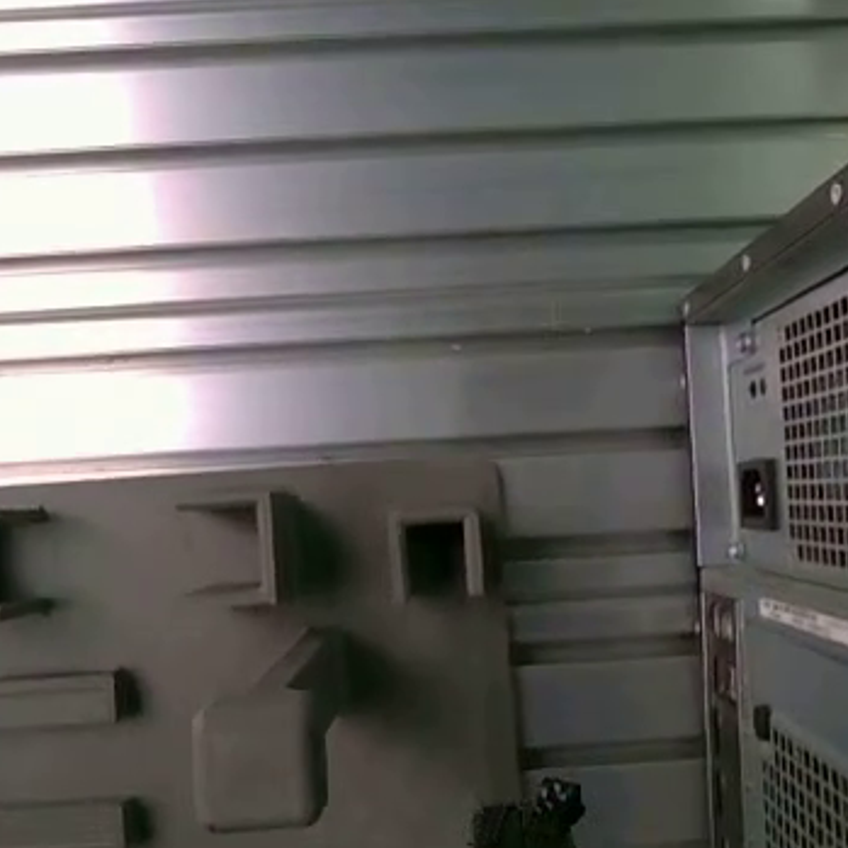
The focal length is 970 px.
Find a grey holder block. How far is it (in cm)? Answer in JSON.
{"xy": [261, 766], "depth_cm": 22.0}
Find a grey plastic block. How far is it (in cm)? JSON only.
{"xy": [52, 700], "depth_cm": 34.7}
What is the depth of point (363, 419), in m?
0.369
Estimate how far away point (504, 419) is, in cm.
37.0
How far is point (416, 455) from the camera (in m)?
0.370
